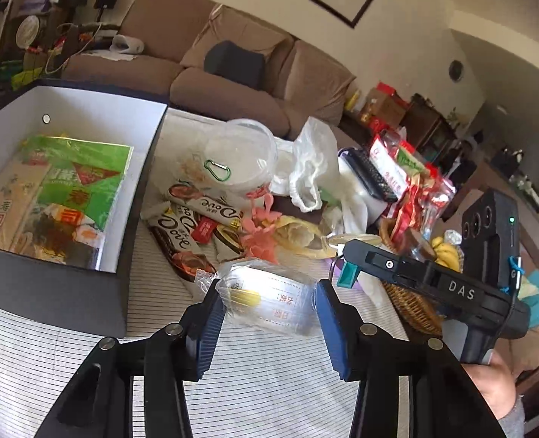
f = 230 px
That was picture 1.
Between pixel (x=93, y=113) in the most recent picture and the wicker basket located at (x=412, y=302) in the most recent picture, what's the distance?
Estimated: 25.2 inches.

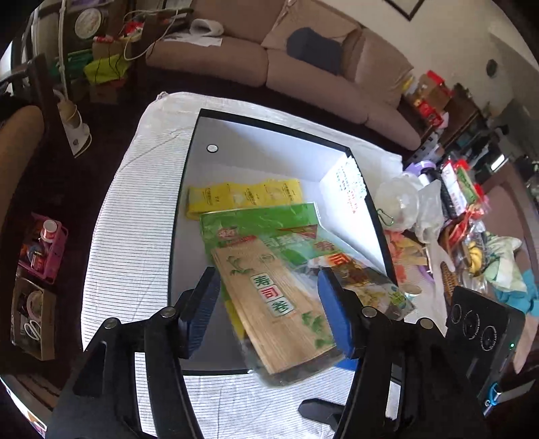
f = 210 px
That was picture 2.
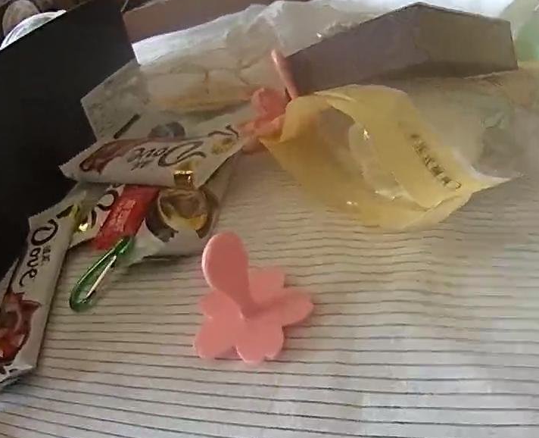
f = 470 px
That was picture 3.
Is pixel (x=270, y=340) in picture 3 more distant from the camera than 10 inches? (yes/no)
No.

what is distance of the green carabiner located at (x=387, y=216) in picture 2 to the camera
I'd estimate 14.3 inches.

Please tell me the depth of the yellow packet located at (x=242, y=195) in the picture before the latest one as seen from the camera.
That's 13.2 inches.

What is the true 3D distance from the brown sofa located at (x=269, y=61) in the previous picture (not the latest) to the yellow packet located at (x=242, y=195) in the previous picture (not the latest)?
My estimate is 35.9 inches.

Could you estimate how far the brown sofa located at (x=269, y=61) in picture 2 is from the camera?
Estimated at 33.0 inches.

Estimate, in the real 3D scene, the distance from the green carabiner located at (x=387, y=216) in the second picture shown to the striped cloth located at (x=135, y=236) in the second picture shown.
The distance is about 17.4 inches.

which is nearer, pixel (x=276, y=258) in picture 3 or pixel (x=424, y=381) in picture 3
That's pixel (x=424, y=381) in picture 3.

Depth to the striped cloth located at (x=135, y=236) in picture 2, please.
Estimated at 9.9 inches.

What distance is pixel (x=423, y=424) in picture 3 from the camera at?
Its depth is about 4.4 inches.

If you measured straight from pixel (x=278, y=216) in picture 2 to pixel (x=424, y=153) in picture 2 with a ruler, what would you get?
About 85.7 inches.

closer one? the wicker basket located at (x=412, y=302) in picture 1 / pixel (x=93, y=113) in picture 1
Pixel (x=93, y=113) in picture 1.

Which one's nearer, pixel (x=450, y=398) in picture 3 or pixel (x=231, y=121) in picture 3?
Pixel (x=450, y=398) in picture 3 sits closer.

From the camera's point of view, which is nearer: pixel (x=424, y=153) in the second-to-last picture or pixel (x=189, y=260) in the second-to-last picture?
Pixel (x=189, y=260) in the second-to-last picture is nearer.

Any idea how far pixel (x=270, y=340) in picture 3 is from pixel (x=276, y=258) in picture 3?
Approximately 1.7 inches.

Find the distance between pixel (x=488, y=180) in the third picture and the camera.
About 5.6 inches.

